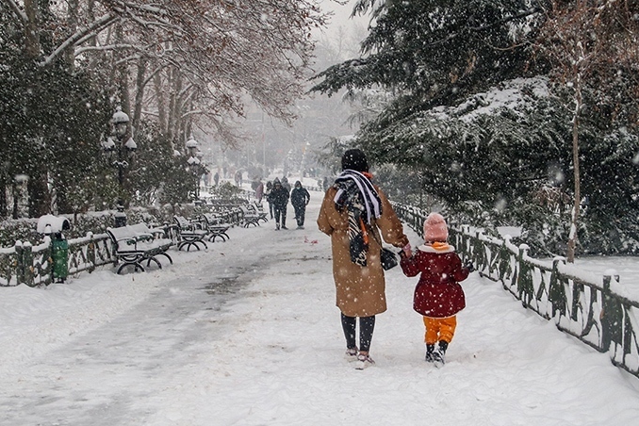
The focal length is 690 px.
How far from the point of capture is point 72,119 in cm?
1849

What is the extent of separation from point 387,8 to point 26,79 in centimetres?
908

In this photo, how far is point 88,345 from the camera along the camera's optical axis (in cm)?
810

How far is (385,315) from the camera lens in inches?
390

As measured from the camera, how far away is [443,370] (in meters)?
6.76

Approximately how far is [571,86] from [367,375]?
34.3ft

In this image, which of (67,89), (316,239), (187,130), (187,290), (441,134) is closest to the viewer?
(187,290)

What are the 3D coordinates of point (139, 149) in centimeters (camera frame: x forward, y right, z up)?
(2802, -728, 257)

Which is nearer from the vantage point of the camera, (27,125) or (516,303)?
(516,303)

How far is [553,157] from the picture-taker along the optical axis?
1797cm

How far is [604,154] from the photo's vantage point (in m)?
17.8

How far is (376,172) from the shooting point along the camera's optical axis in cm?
3859

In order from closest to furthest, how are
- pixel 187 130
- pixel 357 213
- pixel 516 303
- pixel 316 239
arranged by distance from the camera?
1. pixel 357 213
2. pixel 516 303
3. pixel 316 239
4. pixel 187 130

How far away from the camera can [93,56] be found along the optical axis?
3175 cm

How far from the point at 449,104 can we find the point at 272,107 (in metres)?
8.55

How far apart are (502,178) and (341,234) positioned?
40.8 ft

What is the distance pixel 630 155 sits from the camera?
56.4 feet

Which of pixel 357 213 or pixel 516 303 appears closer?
pixel 357 213

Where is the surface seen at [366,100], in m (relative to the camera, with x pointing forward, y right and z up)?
(28.62, 1.93, 4.66)

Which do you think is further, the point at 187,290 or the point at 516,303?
the point at 187,290

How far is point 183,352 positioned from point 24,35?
14.4 m

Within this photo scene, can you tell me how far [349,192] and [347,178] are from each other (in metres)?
0.15

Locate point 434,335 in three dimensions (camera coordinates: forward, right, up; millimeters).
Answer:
(7035, 1161, -1245)
